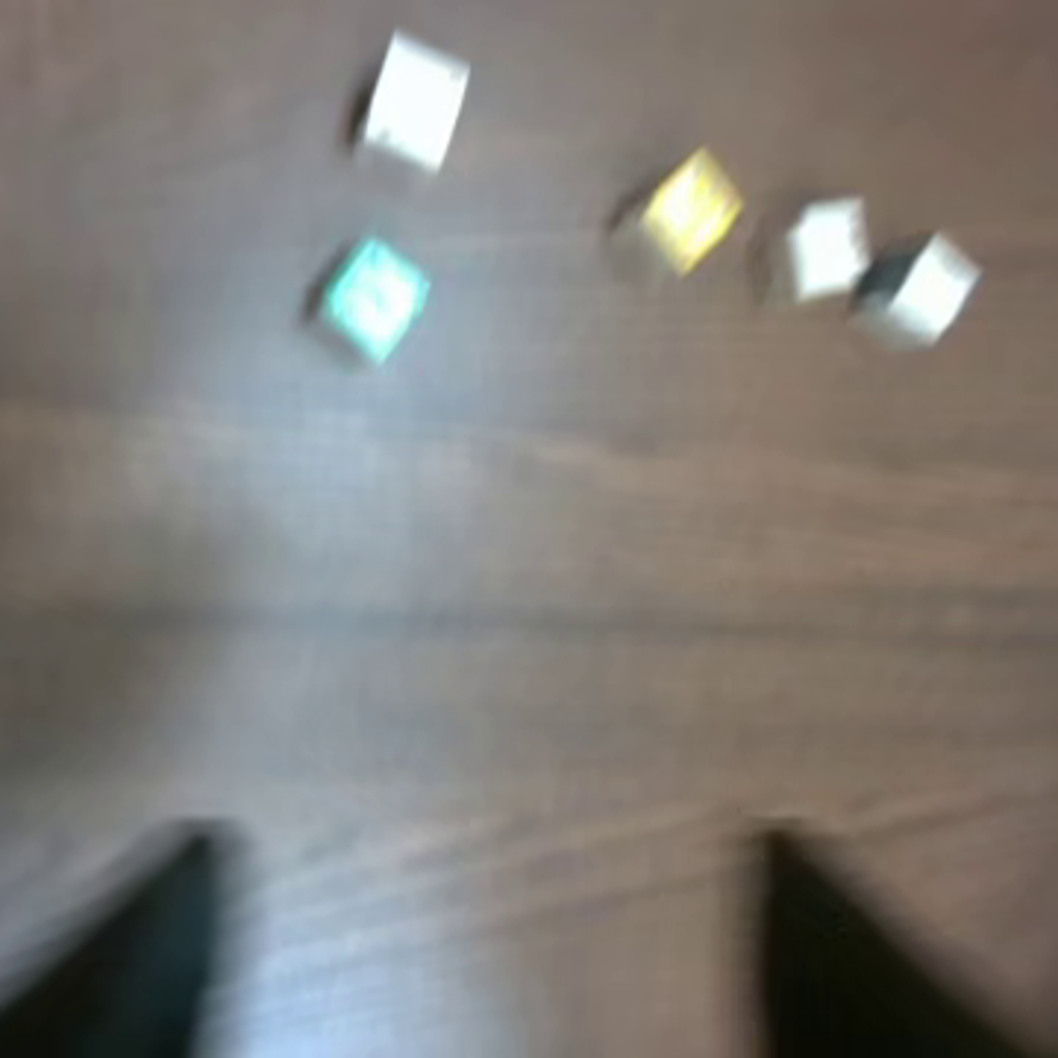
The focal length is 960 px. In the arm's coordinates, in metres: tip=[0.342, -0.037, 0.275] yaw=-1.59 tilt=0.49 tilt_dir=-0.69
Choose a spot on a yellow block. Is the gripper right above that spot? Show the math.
Yellow block: at (695, 204)
Where the gripper would land: (237, 560)
Offset right in the picture: about 0.175 m
Offset up in the picture: about 0.141 m
Picture right, in the arm's axes = (cos(yaw), sin(yaw)) = (cos(-1.59), sin(-1.59)) = (-0.019, -1.000)
Picture up, in the arm's axes = (-sin(yaw), cos(yaw)) = (1.000, -0.019)
Move = offset right * picture right + offset up * picture up = 0.175 * (-0.019, -1.000) + 0.141 * (1.000, -0.019) = (0.138, -0.178) m
Target = tip + move = (0.342, -0.037) + (0.138, -0.178) = (0.480, -0.215) m
Distance to move = sqrt(0.138^2 + (-0.178)^2) = 0.225 m
Lined up (within 0.02 m)? 0.225 >= 0.02, so no
